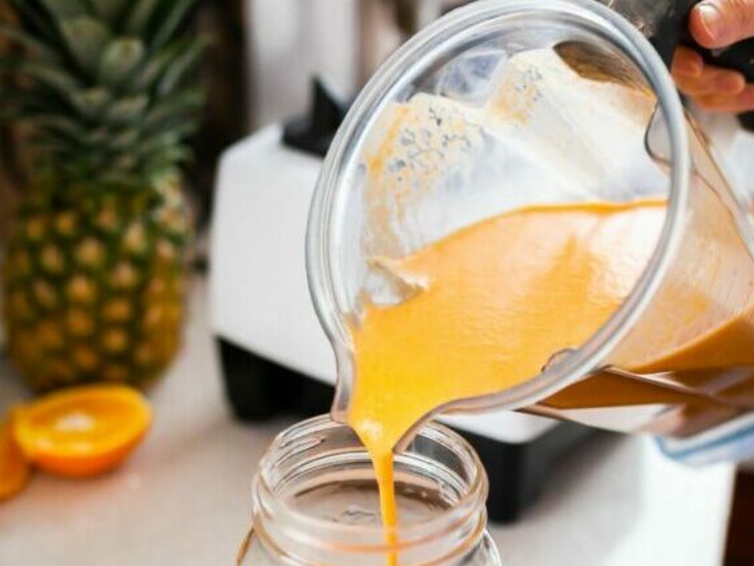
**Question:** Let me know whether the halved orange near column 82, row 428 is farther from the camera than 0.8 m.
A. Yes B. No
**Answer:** A

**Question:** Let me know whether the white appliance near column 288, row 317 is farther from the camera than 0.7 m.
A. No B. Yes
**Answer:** B

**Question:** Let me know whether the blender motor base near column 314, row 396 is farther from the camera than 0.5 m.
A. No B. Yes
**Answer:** B

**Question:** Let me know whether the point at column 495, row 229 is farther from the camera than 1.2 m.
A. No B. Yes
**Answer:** A

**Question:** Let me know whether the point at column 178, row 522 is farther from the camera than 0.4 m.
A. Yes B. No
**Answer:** A

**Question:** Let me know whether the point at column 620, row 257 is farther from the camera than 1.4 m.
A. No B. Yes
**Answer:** A

